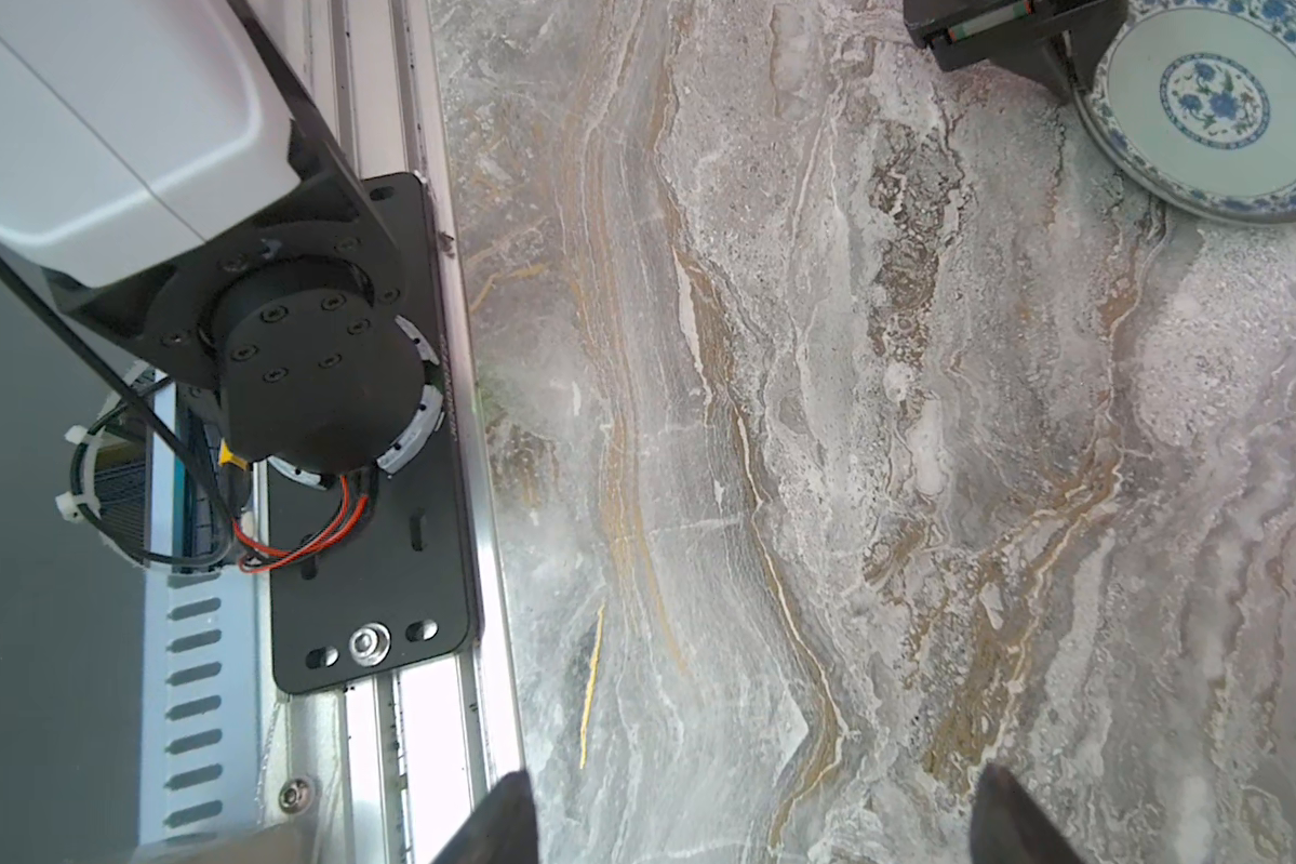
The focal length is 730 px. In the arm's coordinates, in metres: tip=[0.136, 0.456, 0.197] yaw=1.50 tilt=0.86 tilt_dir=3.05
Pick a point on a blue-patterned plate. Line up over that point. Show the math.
Blue-patterned plate: at (1231, 106)
Where the gripper would land: (727, 751)
Offset right in the picture ≈ 0.246 m
Offset up in the picture ≈ 0.270 m
Picture right, in the arm's axes = (cos(yaw), sin(yaw)) = (cos(1.50), sin(1.50)) = (0.071, 0.997)
Picture up, in the arm's axes = (-sin(yaw), cos(yaw)) = (-0.997, 0.071)
Move = offset right * picture right + offset up * picture up = 0.246 * (0.071, 0.997) + 0.270 * (-0.997, 0.071) = (-0.252, 0.264) m
Goal = tip + move = (0.136, 0.456) + (-0.252, 0.264) = (-0.116, 0.720) m
Length of the move = sqrt((-0.252)^2 + 0.264^2) = 0.365 m
Lined up already (within 0.02 m)? 0.365 >= 0.02, so no
